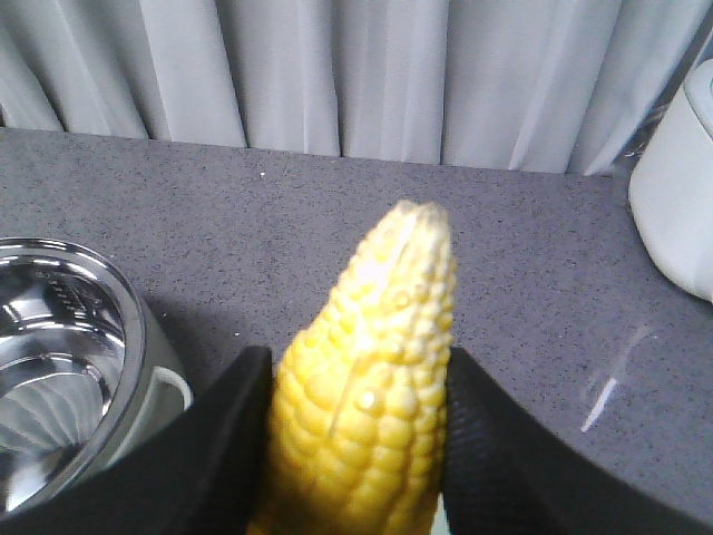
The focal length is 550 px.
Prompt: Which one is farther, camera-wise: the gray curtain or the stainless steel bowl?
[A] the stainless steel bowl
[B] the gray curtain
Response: [B] the gray curtain

